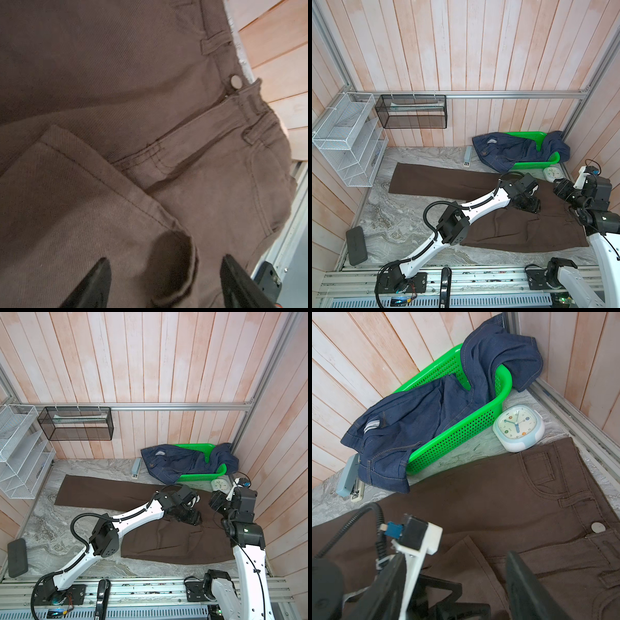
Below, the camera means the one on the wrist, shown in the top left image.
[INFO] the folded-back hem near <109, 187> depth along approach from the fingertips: 5.4 cm
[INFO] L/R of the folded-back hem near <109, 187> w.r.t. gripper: Left
